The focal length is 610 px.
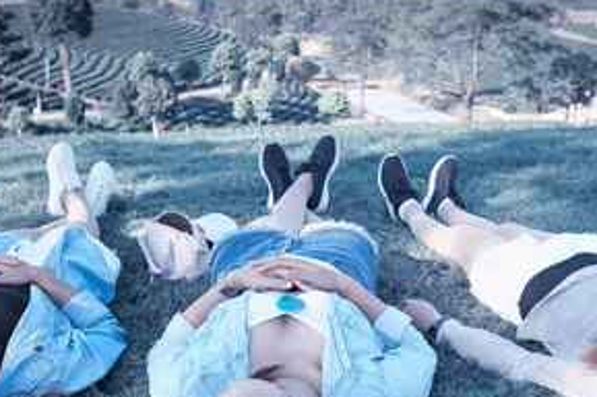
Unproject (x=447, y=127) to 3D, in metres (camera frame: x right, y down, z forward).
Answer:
(1.97, -0.92, 7.96)

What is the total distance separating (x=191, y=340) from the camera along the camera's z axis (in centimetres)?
247

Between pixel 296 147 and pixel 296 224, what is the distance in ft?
9.46

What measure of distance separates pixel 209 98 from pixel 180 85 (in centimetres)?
218

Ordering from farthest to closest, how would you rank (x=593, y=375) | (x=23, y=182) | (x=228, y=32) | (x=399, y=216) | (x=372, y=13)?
(x=228, y=32) > (x=372, y=13) > (x=23, y=182) > (x=399, y=216) > (x=593, y=375)

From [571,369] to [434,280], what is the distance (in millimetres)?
1239

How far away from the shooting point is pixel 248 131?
7.70 m

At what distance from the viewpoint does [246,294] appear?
2530 mm

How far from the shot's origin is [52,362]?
245 centimetres

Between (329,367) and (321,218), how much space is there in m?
2.10

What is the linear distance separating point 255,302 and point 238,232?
76 centimetres

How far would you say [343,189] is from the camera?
16.1ft

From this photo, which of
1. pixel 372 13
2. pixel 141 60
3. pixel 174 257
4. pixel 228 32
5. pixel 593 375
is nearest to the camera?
pixel 593 375

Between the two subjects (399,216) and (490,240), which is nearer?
(490,240)

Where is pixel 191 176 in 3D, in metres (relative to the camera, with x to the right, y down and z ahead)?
(-0.88, -0.16, 5.28)

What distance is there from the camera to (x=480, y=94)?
118 feet

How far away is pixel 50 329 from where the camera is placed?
258 cm

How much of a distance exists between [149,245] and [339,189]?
1887 mm

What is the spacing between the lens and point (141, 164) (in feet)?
18.9

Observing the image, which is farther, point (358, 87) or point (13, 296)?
point (358, 87)

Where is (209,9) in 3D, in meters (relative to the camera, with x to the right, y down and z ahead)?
(-10.25, -22.32, 77.39)

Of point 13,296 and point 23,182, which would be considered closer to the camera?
point 13,296

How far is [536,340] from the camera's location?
2.67m
